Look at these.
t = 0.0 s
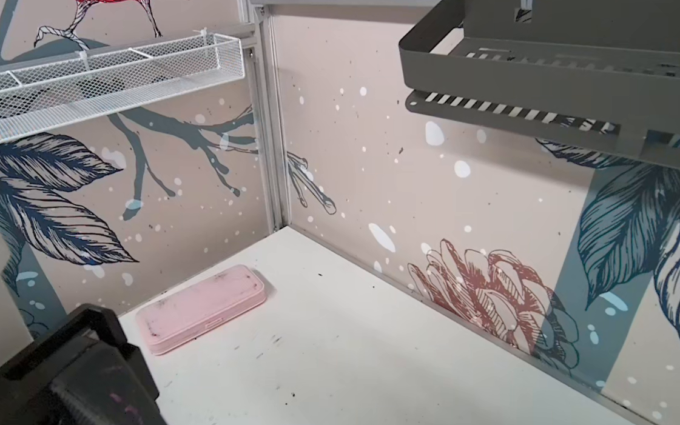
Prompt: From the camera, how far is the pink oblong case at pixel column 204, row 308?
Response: In camera coordinates, the pink oblong case at pixel column 204, row 308 has a depth of 62.3 centimeters.

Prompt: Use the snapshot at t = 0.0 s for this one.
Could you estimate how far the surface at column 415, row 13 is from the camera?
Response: The estimated depth of the surface at column 415, row 13 from the camera is 56.4 centimeters.

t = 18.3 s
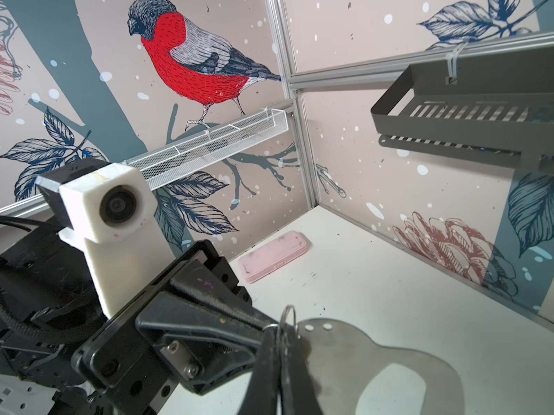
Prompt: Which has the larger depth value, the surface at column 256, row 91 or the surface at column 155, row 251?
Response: Between the surface at column 256, row 91 and the surface at column 155, row 251, the one lying at greater depth is the surface at column 256, row 91.

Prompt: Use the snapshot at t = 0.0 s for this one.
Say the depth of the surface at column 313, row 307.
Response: The z-distance from the camera to the surface at column 313, row 307 is 66.5 centimeters.

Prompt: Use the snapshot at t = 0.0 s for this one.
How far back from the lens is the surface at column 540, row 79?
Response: In camera coordinates, the surface at column 540, row 79 has a depth of 33.0 centimeters.

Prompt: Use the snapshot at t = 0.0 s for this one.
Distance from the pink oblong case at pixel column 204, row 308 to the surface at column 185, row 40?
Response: Measured in 3D, the distance from the surface at column 185, row 40 to the pink oblong case at pixel column 204, row 308 is 39.3 centimeters.

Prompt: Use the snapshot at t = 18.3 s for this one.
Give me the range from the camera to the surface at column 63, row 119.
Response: The surface at column 63, row 119 is at a depth of 50.9 centimeters.

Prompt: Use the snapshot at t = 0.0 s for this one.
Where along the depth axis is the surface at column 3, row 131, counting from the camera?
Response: In camera coordinates, the surface at column 3, row 131 has a depth of 44.9 centimeters.

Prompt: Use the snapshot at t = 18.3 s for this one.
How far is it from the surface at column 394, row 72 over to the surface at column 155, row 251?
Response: The distance separating the surface at column 394, row 72 and the surface at column 155, row 251 is roughly 48.9 centimeters.

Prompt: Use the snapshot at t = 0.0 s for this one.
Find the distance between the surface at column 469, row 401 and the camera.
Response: The distance between the lens and the surface at column 469, row 401 is 51.4 centimeters.

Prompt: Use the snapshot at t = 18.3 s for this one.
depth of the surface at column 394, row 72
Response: From the lens, the surface at column 394, row 72 is about 43.5 centimeters away.

